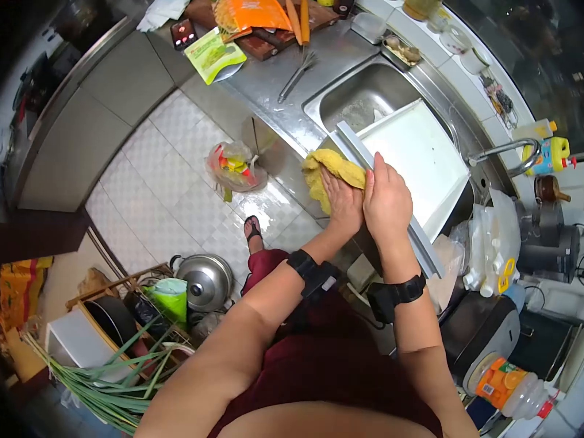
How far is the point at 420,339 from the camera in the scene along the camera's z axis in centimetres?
28.4

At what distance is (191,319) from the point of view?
1.02m

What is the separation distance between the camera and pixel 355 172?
0.37 meters

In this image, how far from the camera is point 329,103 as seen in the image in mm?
668

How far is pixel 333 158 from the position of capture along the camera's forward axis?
0.38m

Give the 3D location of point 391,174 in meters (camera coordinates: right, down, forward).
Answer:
(0.158, -0.072, 0.330)

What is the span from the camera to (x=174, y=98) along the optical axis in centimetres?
127.2

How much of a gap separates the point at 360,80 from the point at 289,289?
707 mm

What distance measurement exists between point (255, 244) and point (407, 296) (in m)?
1.00

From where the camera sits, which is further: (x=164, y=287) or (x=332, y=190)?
(x=164, y=287)

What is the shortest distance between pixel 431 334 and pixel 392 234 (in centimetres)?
18.8

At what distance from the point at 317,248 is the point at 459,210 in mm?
549

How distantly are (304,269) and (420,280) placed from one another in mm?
193

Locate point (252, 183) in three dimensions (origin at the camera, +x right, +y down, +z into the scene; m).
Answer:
(-0.190, -0.171, 1.055)

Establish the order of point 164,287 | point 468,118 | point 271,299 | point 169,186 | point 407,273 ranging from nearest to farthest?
point 407,273, point 271,299, point 468,118, point 164,287, point 169,186

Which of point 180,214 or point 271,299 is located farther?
point 180,214

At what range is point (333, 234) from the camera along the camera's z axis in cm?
39.4

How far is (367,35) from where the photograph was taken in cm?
51.5

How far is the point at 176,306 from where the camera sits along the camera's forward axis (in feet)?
2.92

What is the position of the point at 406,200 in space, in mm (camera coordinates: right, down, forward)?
(178, -30, 319)

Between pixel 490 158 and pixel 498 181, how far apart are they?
0.10 m

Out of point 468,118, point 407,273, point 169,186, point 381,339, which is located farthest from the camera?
point 169,186

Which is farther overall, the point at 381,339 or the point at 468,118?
the point at 468,118
